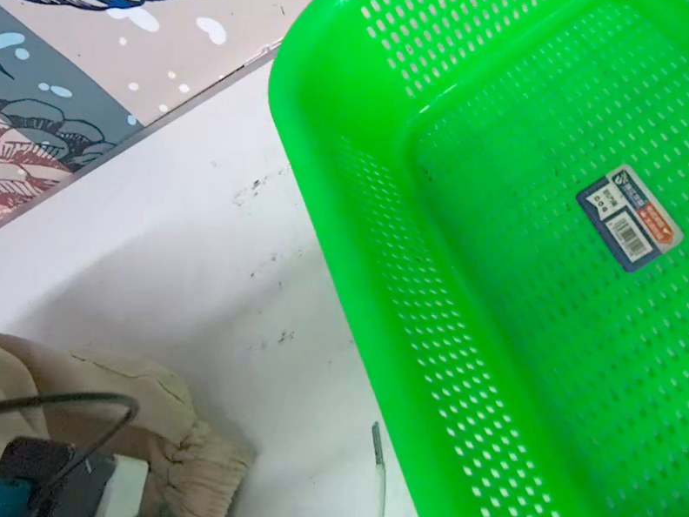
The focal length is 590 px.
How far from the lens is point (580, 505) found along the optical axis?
0.818ft

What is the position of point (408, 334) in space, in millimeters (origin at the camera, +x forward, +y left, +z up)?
(244, -28, -28)

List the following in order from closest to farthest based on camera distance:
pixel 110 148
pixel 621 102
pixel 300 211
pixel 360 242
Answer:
pixel 360 242 < pixel 621 102 < pixel 300 211 < pixel 110 148

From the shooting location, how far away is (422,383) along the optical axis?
227 mm

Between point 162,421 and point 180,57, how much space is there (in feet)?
1.062

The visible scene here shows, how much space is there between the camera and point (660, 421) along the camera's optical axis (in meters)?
0.253

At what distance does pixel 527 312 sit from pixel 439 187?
0.327ft

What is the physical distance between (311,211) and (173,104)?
1.193ft

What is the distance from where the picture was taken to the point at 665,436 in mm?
249

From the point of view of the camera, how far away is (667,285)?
27.1 centimetres

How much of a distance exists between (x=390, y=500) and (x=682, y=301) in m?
0.175

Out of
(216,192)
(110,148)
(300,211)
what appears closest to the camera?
(300,211)

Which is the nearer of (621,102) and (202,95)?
(621,102)

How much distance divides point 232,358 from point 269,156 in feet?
0.483

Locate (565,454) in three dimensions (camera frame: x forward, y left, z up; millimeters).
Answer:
(265, -103, -84)

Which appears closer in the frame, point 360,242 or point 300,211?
point 360,242

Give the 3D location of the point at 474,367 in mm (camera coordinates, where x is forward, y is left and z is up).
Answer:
(266, -61, -46)

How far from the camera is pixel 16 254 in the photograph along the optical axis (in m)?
0.581

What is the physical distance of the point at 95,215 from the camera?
0.548 meters

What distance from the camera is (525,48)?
14.47 inches

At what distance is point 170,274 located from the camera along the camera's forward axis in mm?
470

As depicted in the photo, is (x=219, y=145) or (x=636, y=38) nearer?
(x=636, y=38)

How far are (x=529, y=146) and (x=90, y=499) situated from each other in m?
0.268
